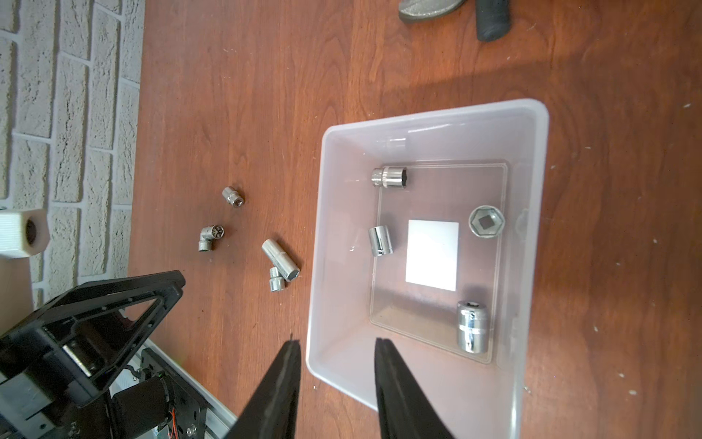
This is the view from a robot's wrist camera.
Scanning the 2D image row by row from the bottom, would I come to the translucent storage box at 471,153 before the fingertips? No.
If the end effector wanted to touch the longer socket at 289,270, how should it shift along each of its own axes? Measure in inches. 2.1 inches to the left, then 2.7 inches down, then 5.4 inches forward.
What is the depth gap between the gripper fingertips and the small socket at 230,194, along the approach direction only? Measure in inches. Roughly 8.8 inches.
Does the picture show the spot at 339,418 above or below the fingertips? Below.
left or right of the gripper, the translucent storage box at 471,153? Right.
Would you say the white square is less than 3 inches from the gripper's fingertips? No.
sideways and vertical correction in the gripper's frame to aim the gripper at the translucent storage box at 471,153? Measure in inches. 3.3 inches to the right, then 2.0 inches up.
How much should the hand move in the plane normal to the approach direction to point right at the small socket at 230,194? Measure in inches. 5.5 inches to the left, then 1.1 inches down.
